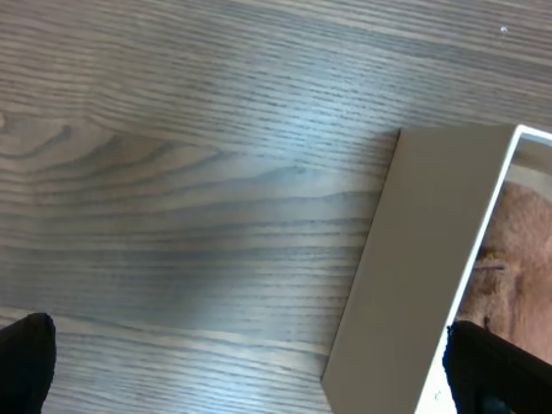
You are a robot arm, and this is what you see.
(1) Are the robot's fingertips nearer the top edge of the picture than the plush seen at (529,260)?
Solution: no
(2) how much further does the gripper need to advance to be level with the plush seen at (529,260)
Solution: approx. 72mm
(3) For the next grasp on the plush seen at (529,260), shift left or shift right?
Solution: right
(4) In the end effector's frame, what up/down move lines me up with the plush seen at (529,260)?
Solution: 31mm down
